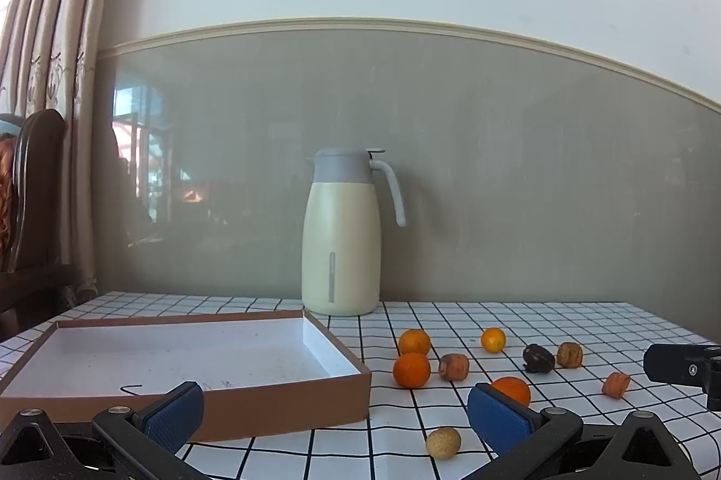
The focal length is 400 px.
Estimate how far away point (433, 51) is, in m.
0.696
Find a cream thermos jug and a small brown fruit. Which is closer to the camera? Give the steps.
Cream thermos jug: at (341, 241), depth ≈ 63.3 cm
Small brown fruit: at (443, 443), depth ≈ 27.9 cm
Comparison: 27.9 < 63.3
Closer to the camera: small brown fruit
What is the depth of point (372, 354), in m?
0.503
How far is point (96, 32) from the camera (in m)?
0.651
